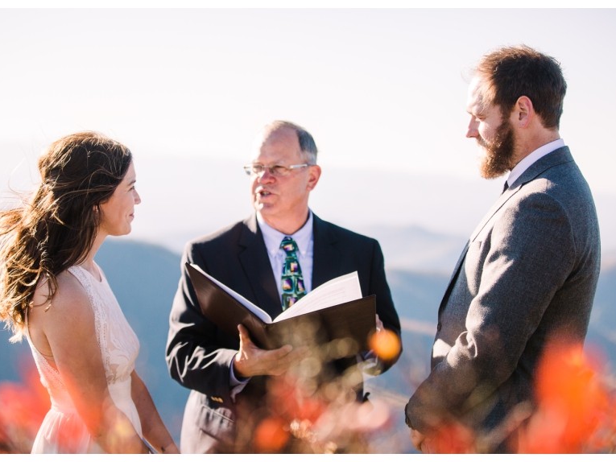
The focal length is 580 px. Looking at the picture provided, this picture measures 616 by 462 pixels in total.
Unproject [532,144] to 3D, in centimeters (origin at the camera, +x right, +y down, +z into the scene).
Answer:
(95, -37, 248)

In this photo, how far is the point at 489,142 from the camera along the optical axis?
2518mm

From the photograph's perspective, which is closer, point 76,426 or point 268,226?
point 76,426

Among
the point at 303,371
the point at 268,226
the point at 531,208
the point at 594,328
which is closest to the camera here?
the point at 531,208

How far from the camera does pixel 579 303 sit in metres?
2.24

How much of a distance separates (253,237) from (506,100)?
1.46 meters

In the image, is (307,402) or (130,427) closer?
(130,427)

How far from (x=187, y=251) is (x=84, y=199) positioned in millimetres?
857

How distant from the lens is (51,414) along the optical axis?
2.48 meters

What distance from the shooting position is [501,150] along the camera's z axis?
2.51m

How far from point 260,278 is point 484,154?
50.1 inches

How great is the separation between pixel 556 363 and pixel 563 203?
63 cm

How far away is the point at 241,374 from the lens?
8.81 feet

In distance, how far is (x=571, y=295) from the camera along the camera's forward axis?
2222 millimetres

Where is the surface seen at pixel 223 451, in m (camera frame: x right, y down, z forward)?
(-0.42, 1.08, 2.84)

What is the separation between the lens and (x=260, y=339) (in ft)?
7.97

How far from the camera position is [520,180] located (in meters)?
2.40

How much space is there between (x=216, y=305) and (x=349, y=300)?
0.59m

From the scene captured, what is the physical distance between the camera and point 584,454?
2.34 metres

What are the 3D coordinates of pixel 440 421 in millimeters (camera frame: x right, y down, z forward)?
(530, 760, 2326)

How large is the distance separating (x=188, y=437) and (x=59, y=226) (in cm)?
136

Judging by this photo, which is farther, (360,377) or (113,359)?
(360,377)

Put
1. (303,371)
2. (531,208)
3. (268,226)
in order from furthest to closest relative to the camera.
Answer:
(268,226)
(303,371)
(531,208)
